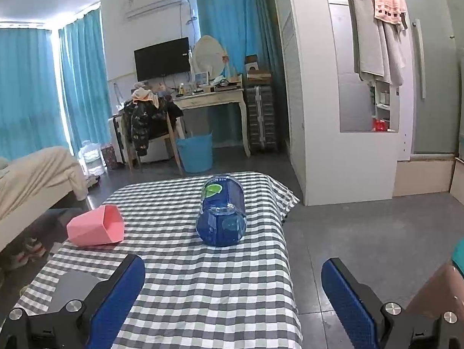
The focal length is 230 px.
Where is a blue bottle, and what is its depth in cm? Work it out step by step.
Location: (222, 219)
Endpoints: (200, 210), (245, 210)
Span in the image = 245 - 200 = 45 px
Physical span ~ 5.8 cm
Depth = focal length * physical span / span in the image = 230 * 5.8 / 45 = 29.6 cm
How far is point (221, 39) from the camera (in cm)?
226.8
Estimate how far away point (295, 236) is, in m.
1.126
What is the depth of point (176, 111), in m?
2.038
